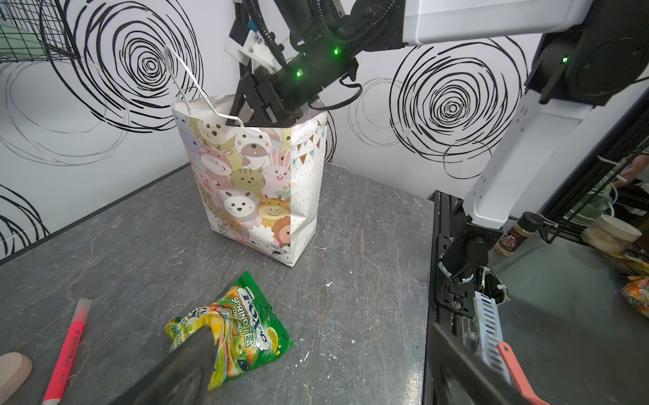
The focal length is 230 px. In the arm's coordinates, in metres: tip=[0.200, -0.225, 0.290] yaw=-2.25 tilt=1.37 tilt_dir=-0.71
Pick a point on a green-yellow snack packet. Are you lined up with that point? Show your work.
Green-yellow snack packet: at (253, 341)
Spot straight below the gripper: below the picture
Error right in the picture ≈ -0.067 m
Error up in the picture ≈ 0.097 m
Picture right, in the arm's axes = (cos(yaw), sin(yaw)) = (cos(-2.25), sin(-2.25)) = (-0.628, -0.778)
Picture up, in the arm's axes = (-sin(yaw), cos(yaw)) = (0.778, -0.628)
Move = error right * picture right + error up * picture up = -0.067 * (-0.628, -0.778) + 0.097 * (0.778, -0.628) = (0.118, -0.009) m
Target = tip + move = (0.200, -0.225) + (0.118, -0.009) = (0.318, -0.234) m
Length of the move = sqrt(0.118^2 + (-0.009)^2) = 0.118 m
Lined up (within 0.02 m)? 0.118 >= 0.02, so no
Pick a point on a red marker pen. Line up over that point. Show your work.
Red marker pen: at (57, 384)
Spot straight below the gripper: below the picture
Error right in the picture ≈ -0.296 m
Error up in the picture ≈ 0.048 m
Picture right, in the arm's axes = (cos(yaw), sin(yaw)) = (cos(-2.25), sin(-2.25)) = (-0.628, -0.778)
Picture up, in the arm's axes = (-sin(yaw), cos(yaw)) = (0.778, -0.628)
Move = error right * picture right + error up * picture up = -0.296 * (-0.628, -0.778) + 0.048 * (0.778, -0.628) = (0.223, 0.200) m
Target = tip + move = (0.200, -0.225) + (0.223, 0.200) = (0.423, -0.025) m
Length of the move = sqrt(0.223^2 + 0.200^2) = 0.300 m
Already lined up (within 0.02 m)? 0.300 >= 0.02, so no
